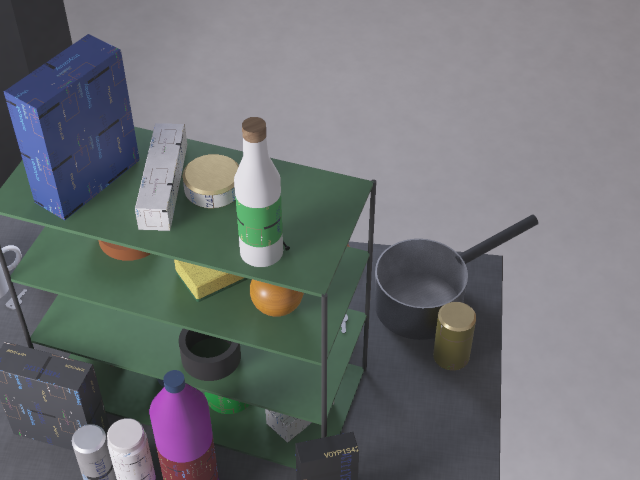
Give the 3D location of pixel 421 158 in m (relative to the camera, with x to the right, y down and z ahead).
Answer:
(0.338, -0.271, 3.535)

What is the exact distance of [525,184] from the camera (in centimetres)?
345.0

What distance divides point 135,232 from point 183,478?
1.343ft

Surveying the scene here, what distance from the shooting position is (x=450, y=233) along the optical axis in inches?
129.99

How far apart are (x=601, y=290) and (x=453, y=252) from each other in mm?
1300

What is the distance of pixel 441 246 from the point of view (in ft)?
6.572

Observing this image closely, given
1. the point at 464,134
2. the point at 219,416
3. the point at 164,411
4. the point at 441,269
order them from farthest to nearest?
1. the point at 464,134
2. the point at 441,269
3. the point at 219,416
4. the point at 164,411

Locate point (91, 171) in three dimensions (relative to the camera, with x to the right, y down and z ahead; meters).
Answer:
(-0.326, -0.098, 1.518)

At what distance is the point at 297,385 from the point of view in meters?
1.700

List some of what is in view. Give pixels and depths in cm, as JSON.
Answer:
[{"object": "jar", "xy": [130, 451], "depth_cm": 164.9}]

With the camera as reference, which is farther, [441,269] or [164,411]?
[441,269]

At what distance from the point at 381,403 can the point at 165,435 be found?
1.489 feet

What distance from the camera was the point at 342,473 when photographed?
1.651 meters

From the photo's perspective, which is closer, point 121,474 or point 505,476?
point 121,474

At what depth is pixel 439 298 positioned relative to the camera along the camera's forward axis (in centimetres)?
202.7

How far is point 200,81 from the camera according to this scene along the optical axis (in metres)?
3.812

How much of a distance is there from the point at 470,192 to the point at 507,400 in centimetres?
80.2

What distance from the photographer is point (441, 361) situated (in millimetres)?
1906
